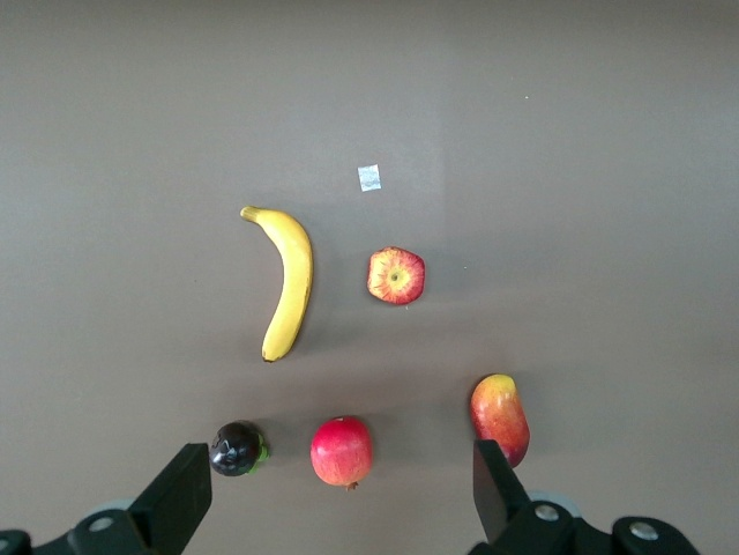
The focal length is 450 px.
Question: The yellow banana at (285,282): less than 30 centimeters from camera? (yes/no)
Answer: no

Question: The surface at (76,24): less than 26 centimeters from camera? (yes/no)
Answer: no

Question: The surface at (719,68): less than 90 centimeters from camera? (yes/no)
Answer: yes

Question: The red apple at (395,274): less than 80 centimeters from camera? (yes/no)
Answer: yes

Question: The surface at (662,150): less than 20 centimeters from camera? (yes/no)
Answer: no

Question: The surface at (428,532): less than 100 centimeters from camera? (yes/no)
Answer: yes

